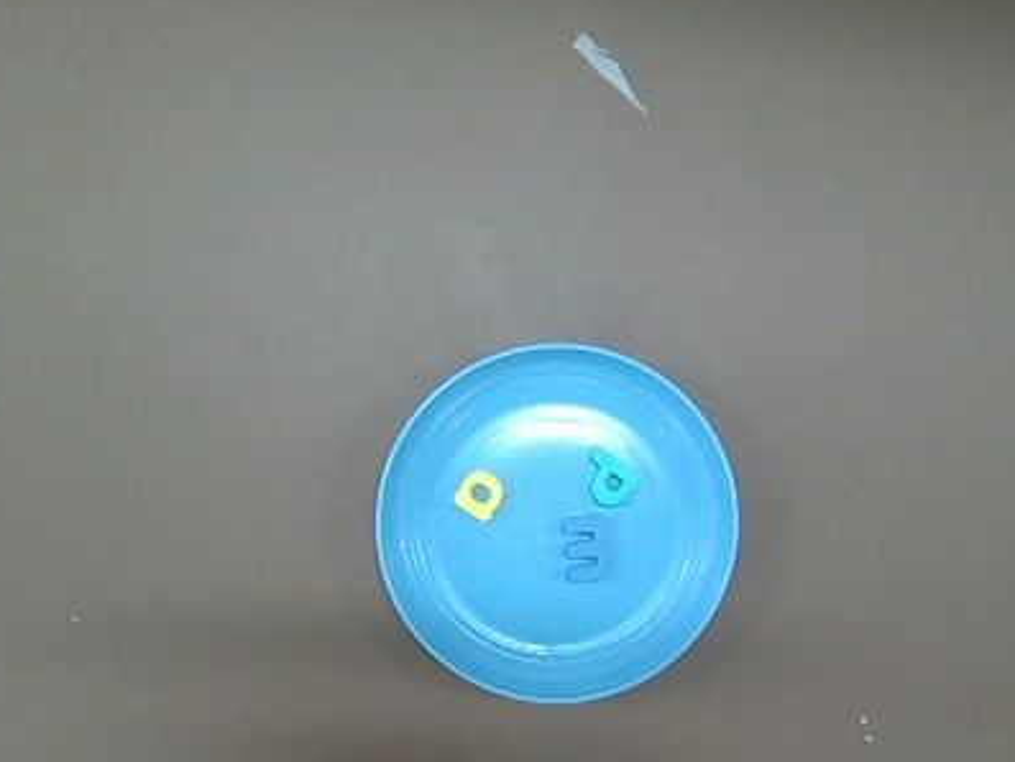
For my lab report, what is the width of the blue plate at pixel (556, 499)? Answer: 19.7 cm
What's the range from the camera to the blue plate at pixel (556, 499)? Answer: 55.8 cm
